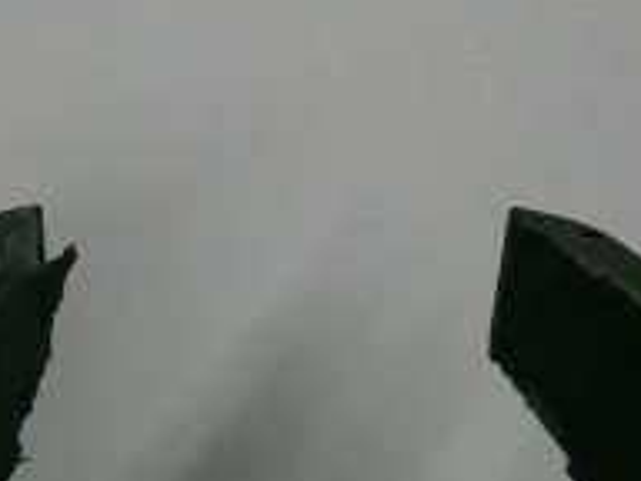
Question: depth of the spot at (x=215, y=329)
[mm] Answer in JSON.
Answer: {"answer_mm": 167}

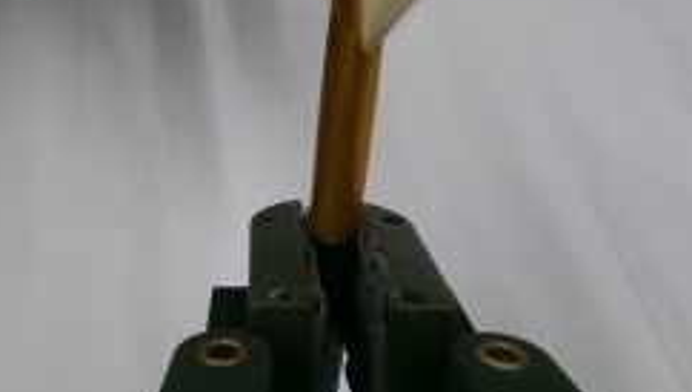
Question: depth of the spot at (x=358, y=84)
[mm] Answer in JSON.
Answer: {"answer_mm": 88}

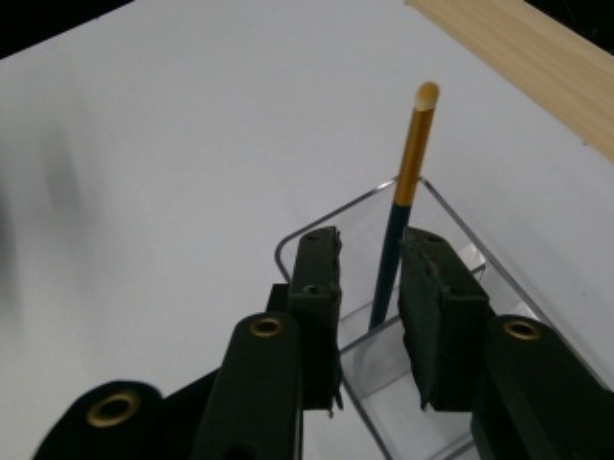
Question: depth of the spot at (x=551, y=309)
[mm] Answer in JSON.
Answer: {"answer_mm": 216}

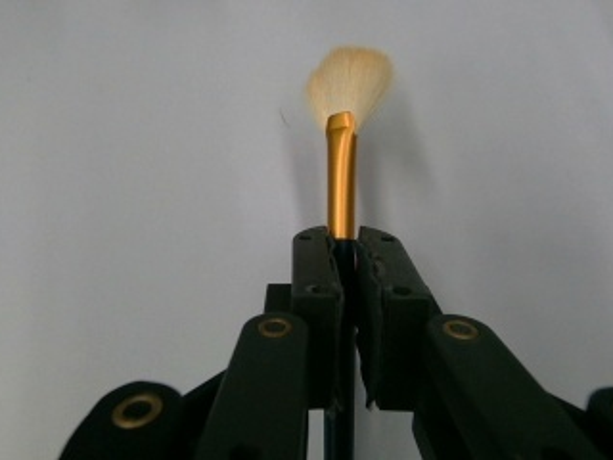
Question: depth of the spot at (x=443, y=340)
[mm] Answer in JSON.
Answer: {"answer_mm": 65}

